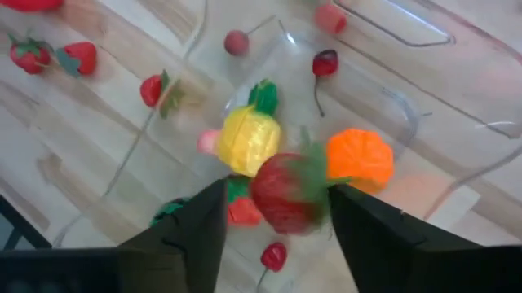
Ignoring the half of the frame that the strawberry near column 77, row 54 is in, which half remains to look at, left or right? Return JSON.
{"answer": "right"}

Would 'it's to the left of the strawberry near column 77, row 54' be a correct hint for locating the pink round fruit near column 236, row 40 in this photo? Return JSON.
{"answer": "no"}

